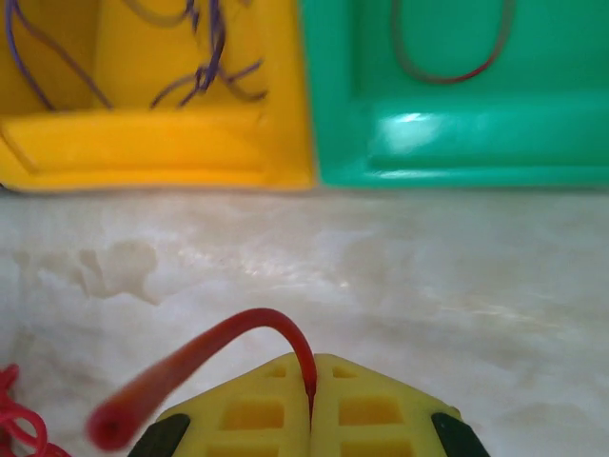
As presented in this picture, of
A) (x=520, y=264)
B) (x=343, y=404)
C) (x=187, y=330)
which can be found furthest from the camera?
(x=187, y=330)

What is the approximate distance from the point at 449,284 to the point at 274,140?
0.083 meters

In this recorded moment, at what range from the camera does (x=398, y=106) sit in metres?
0.104

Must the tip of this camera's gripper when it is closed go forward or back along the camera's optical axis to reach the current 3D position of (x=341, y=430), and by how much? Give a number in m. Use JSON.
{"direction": "back", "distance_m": 0.034}

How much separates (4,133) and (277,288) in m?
0.112

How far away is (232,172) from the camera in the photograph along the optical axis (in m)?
0.124

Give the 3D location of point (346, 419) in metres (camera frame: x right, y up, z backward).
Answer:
(0.008, -0.035, -0.071)

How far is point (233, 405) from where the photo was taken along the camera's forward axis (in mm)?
69

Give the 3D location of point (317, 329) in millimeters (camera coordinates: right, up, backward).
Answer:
(5, -38, -147)

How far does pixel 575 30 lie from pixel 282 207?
0.127 m

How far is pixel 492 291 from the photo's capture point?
5.39 inches

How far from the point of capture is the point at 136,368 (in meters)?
0.160

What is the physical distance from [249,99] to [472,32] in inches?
3.55

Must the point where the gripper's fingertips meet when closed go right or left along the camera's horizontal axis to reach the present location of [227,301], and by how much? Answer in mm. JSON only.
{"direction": "left", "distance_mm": 32}

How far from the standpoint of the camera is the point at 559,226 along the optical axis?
5.29 inches

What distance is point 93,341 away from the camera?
165 mm

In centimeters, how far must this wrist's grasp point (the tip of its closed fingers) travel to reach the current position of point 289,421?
3.2

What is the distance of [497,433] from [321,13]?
0.484 feet

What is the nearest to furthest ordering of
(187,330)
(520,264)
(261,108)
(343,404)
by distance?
(343,404) < (261,108) < (520,264) < (187,330)

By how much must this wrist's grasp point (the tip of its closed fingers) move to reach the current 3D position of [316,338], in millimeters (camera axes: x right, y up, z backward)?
(4, -6, -54)

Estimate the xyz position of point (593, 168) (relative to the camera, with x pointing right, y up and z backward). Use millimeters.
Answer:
(82, 18, -105)

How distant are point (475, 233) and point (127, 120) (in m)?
0.129

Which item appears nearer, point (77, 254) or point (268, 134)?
point (268, 134)

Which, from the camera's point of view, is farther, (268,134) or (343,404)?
(268,134)

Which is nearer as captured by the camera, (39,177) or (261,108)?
(261,108)

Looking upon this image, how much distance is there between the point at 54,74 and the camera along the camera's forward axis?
150 millimetres

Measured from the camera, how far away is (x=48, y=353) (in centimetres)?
16.9
